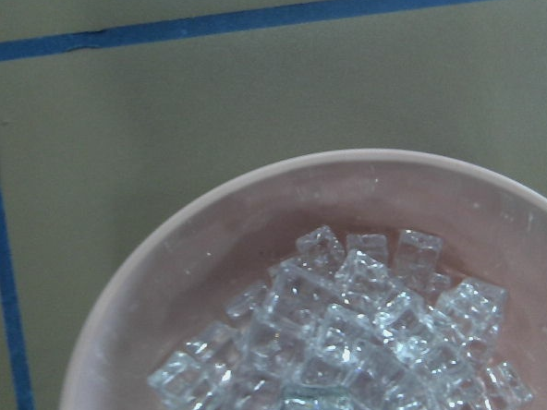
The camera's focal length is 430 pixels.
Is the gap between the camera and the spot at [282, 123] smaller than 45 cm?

Yes.

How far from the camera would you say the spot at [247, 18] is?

22.7 cm, roughly.

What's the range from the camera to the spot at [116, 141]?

23.2 cm from the camera.

